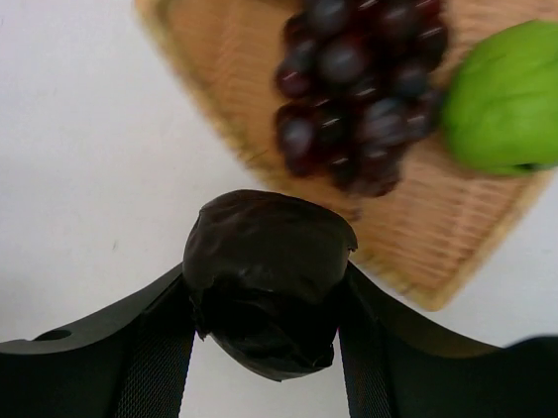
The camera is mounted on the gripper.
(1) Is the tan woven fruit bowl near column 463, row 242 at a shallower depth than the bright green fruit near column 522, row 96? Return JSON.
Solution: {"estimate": false}
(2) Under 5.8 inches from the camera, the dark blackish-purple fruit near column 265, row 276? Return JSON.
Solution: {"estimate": true}
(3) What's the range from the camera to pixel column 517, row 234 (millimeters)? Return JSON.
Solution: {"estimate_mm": 243}
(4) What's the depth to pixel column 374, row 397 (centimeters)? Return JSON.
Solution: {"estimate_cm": 8.3}
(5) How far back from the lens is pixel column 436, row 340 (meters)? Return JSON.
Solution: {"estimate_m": 0.072}
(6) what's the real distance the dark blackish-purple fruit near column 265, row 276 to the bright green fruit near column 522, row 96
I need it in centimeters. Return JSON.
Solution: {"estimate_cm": 13.1}
